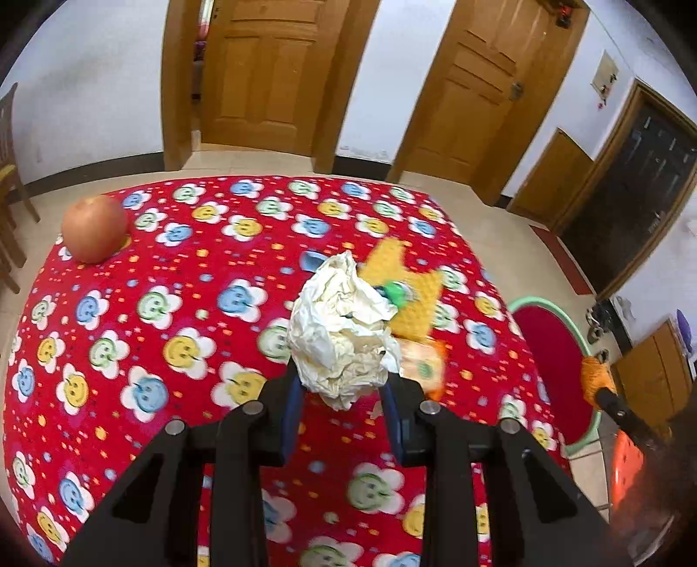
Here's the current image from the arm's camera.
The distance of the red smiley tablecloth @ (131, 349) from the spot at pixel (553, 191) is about 269.3 cm.
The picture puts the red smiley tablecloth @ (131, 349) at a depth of 14.8 cm.
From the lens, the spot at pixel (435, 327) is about 23.1 cm away.
